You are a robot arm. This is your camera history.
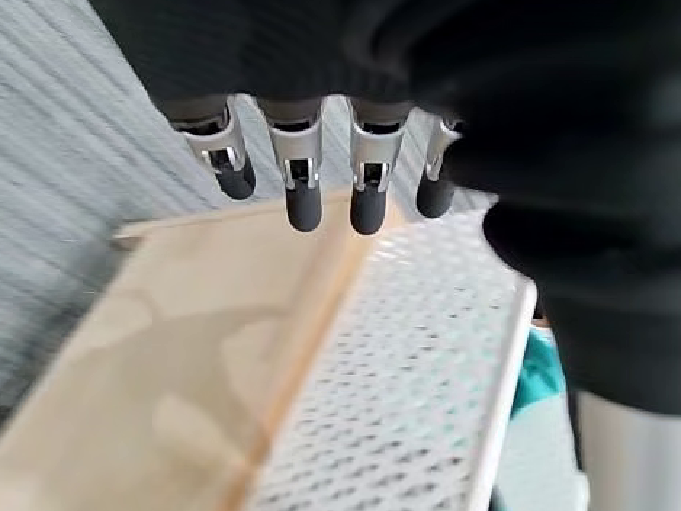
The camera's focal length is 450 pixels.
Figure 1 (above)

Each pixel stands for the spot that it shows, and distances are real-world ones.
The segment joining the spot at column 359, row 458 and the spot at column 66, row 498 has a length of 23.6 centimetres.
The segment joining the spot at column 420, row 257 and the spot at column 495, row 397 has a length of 11.6 centimetres.
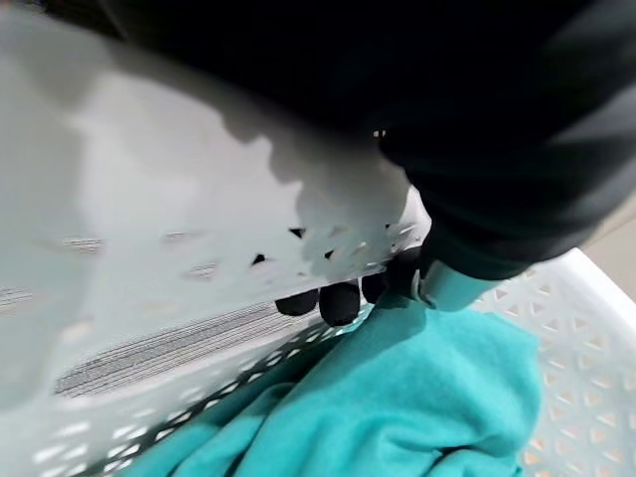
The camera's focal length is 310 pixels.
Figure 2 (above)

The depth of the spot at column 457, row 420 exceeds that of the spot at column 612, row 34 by 9.8 centimetres.
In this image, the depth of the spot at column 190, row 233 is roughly 5.3 centimetres.
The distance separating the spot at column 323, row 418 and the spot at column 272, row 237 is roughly 7.9 centimetres.
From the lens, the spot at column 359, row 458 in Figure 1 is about 24.9 centimetres away.
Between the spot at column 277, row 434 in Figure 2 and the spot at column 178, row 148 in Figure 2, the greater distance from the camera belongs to the spot at column 277, row 434 in Figure 2.
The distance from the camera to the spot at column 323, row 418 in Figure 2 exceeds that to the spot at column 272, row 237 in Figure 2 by 4.7 centimetres.
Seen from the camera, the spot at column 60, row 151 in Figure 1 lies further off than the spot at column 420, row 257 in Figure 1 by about 24.5 centimetres.
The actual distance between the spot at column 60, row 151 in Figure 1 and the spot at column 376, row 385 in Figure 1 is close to 50.9 centimetres.
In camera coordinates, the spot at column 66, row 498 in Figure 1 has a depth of 32.9 centimetres.
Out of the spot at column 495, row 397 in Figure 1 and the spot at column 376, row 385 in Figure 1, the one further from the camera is the spot at column 376, row 385 in Figure 1.
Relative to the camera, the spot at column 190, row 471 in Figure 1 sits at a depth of 28.8 centimetres.
